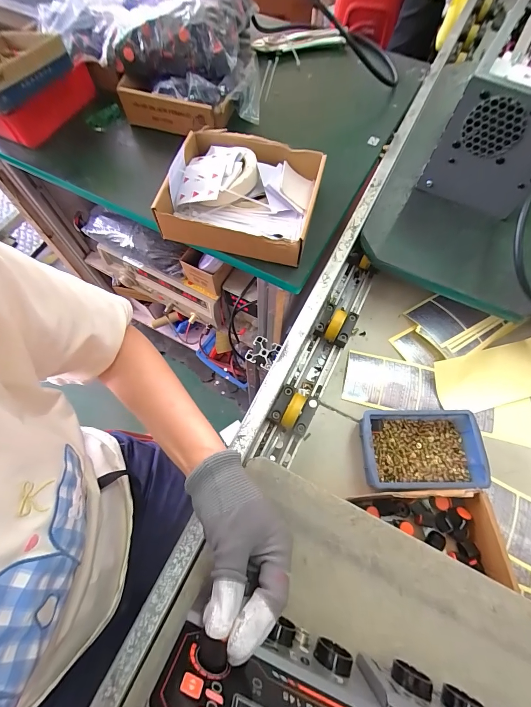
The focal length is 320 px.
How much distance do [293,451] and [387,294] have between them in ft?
1.027

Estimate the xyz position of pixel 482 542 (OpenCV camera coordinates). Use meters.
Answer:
(0.256, 0.223, 0.373)

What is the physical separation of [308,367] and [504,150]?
0.390 m

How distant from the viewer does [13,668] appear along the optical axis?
202 millimetres

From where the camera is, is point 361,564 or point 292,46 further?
point 292,46

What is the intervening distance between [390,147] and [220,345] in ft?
2.235

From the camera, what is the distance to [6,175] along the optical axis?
27.02 inches

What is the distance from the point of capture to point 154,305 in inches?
42.85

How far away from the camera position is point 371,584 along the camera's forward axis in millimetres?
315

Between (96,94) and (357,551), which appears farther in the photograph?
(96,94)

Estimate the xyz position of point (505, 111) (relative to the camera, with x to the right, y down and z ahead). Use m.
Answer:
(0.295, -0.298, 0.388)

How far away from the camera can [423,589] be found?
315mm

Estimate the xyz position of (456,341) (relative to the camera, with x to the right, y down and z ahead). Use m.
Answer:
(0.291, -0.018, 0.482)

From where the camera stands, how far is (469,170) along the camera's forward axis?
462mm

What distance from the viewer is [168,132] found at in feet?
1.875

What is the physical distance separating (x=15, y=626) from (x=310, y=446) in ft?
1.077

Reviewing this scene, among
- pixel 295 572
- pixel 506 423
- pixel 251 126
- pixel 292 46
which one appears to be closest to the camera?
pixel 295 572

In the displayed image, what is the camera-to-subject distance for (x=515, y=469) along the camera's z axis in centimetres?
43.2

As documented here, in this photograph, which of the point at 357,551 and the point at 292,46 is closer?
the point at 357,551

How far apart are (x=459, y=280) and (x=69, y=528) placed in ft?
1.713

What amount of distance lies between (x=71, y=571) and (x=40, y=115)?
0.686 metres

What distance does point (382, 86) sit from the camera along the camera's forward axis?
0.640 m

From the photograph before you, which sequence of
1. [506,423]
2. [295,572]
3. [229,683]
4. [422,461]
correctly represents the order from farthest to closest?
[506,423] → [422,461] → [295,572] → [229,683]
